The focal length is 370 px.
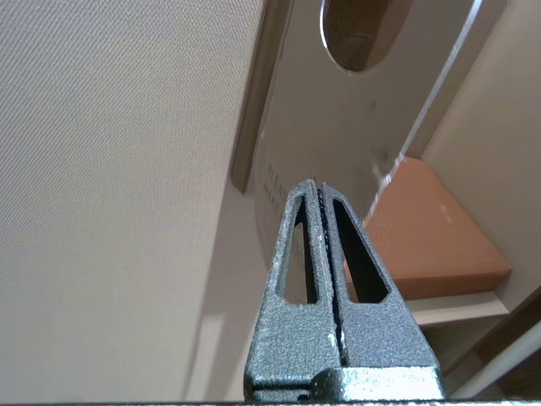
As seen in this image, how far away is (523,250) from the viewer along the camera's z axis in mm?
803

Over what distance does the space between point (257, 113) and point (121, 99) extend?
0.076 m

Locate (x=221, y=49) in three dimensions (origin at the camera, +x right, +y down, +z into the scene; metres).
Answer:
(-0.027, -0.083, 0.202)

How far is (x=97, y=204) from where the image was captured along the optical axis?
0.246 m

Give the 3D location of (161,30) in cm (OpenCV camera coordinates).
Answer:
(-5.5, -8.7, 18.9)

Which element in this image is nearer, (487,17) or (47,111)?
(47,111)

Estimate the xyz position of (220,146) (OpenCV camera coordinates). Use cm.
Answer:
(-3.3, -3.6, 24.1)

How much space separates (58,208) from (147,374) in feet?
0.821

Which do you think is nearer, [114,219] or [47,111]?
[47,111]

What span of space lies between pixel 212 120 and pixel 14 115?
103 millimetres

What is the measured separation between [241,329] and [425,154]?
0.906 metres

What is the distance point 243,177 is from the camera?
0.253 metres

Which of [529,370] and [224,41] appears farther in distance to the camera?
[529,370]

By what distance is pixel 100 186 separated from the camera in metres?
0.237

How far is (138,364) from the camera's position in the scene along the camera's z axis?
388 millimetres

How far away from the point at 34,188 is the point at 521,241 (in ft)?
3.017

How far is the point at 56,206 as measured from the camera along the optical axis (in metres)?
0.238

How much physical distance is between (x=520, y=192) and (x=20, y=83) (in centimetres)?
93.2

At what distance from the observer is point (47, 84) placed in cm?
19.2

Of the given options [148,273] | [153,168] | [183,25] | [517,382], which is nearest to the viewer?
[183,25]

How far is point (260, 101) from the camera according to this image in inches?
8.55

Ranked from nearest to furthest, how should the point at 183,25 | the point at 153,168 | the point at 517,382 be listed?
the point at 183,25 → the point at 153,168 → the point at 517,382

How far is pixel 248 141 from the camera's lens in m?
0.235
